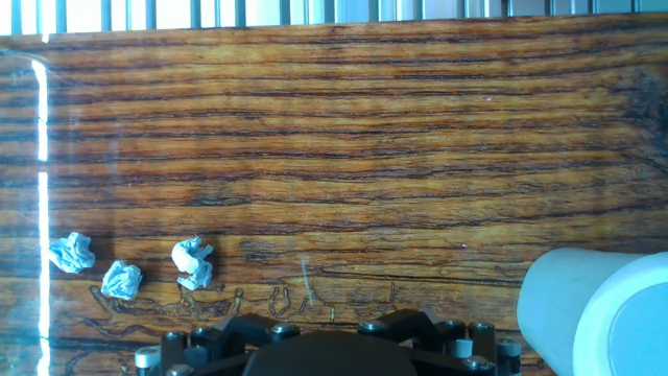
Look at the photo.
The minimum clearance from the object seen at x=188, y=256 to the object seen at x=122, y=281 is 2.9 cm.
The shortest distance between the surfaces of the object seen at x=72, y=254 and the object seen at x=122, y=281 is 1.5 cm.
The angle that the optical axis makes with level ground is 89 deg.
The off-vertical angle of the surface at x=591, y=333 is 50 deg.
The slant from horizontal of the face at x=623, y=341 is 18 deg.
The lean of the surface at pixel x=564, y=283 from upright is 6 deg.
